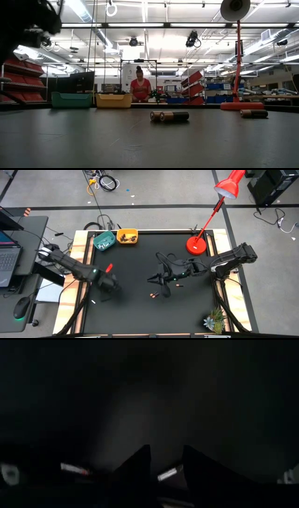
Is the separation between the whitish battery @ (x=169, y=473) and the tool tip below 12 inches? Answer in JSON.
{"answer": true}
